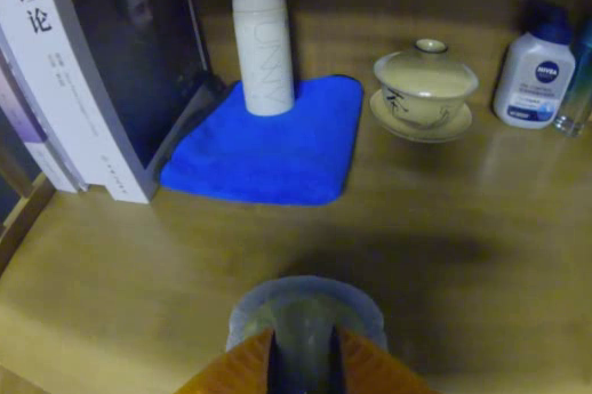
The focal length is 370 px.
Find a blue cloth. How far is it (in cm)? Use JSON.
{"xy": [250, 159], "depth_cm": 25.5}
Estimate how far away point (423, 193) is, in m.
0.25
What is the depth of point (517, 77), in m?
0.26
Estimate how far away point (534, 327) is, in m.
0.17
